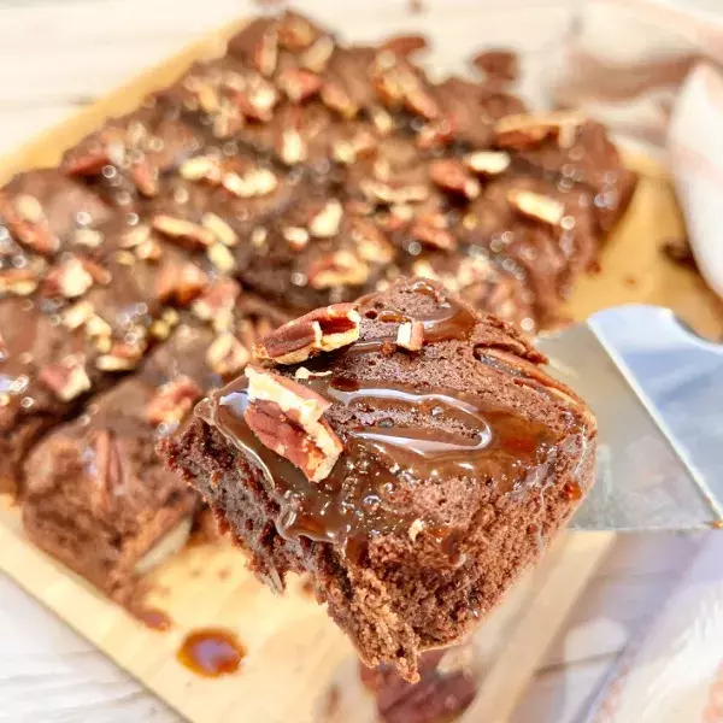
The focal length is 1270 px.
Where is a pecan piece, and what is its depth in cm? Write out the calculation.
Location: (292, 422)
Edge pixels: (246, 368), (330, 471)
Size in pixels = √((330 − 246)² + (471 − 368)²) = 133 px
True size ≈ 1.9 cm
Depth = focal length × true size ÷ size in pixels = 1270 × 1.9 ÷ 133 = 18.1 cm
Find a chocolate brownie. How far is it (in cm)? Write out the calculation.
Location: (394, 464)
Edge pixels: (159, 446), (589, 482)
Size in pixels = √((589 − 159)² + (482 − 446)²) = 432 px
True size ≈ 6.3 cm
Depth = focal length × true size ÷ size in pixels = 1270 × 6.3 ÷ 432 = 18.5 cm
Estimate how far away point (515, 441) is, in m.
0.183
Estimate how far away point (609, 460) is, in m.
0.225
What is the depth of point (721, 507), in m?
0.216
